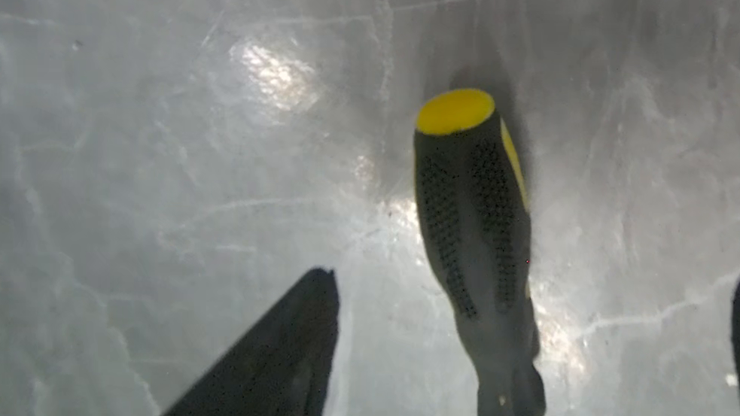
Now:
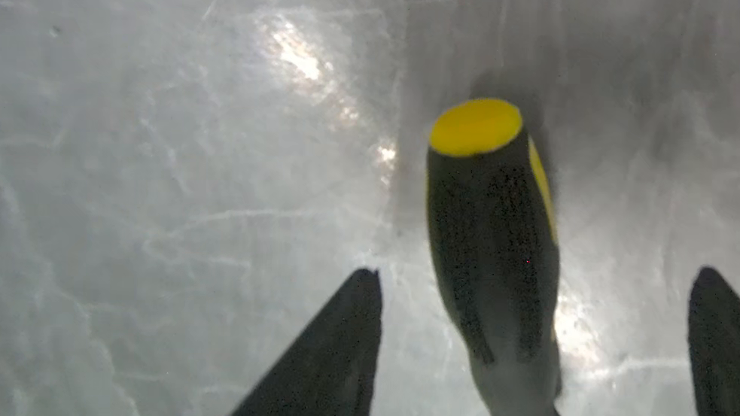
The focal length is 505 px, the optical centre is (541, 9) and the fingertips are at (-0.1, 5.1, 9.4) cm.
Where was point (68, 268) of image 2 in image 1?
[87, 262]
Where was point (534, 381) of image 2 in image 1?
[512, 332]
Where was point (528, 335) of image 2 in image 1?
[505, 287]
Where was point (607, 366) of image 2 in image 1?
[577, 326]
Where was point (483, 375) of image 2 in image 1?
[468, 331]
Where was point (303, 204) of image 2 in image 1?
[302, 192]
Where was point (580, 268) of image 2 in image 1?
[550, 238]
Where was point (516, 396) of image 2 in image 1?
[496, 346]
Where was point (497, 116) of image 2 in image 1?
[474, 100]
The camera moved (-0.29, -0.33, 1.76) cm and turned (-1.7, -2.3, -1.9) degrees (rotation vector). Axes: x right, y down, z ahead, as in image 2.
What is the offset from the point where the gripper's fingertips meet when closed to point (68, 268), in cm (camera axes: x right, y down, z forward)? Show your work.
Same point in image 1: (87, 262)
Lens distortion: small
Without the rotation = (87, 262) rotated by (1.7, 2.3, 1.9) degrees = (121, 221)
Parallax in x = 121 - 68 = 53 px
Pixels from centre = 121 - 541 = -420 px
Depth = (focal length * move right - pixels from centre * move ahead) / parallax = (505 * (-0.29) - (-420) * 1.76) / 53 = (-146.45 - (-739.2)) / 53 = 592.75 / 53 = 11.2 cm
Right of the camera: about -10.5 cm
Down from the camera: about 5.4 cm
From the fingertips = (right, down, depth) - fingertips = (-10.5, 5.4, 11.2) - (-0.1, 5.1, 9.4) = (-10.4, 0.3, 1.8) cm
Is that point where the fingertips would close? no
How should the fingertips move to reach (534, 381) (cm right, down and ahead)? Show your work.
Same point in image 1: (512, 332)
Lens distortion: small
Without the rotation = (512, 332) rotated by (1.7, 2.3, 1.9) degrees = (522, 310)
Parallax in y = 310 - 381 = -71 px
Pixels from centre = 310 - 9 = 301 px
Depth = (focal length * move down - pixels from centre * move ahead) / parallax = (505 * (-0.33) - 301 * 1.76) / (-71) = (-166.65 - 529.76) / (-71) = -696.41 / (-71) = 9.8 cm
Right of the camera: about -0.1 cm
Down from the camera: about 6.8 cm
From the fingertips = (right, down, depth) - fingertips = (-0.1, 6.8, 9.8) - (-0.1, 5.1, 9.4) = (0.0, 1.7, 0.4) cm
Is that point where the fingertips would close? maybe
